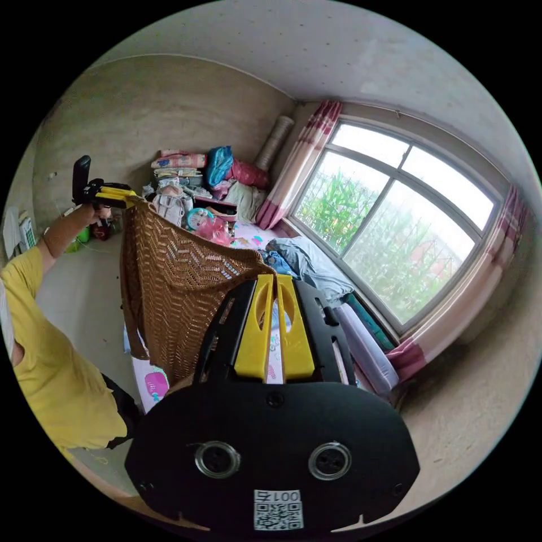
Input: Has the point at x=199, y=170 got more than 1.2 m of space between it and the camera?
[a] No
[b] Yes
Output: b
Input: Depth ordering question: the point at x=404, y=262 in front of the point at x=186, y=178 relative to the camera?
[a] Yes
[b] No
Output: a
Input: Estimate depth: the point at x=289, y=199.
[a] 2.11 m
[b] 4.47 m
[c] 9.47 m
Output: a
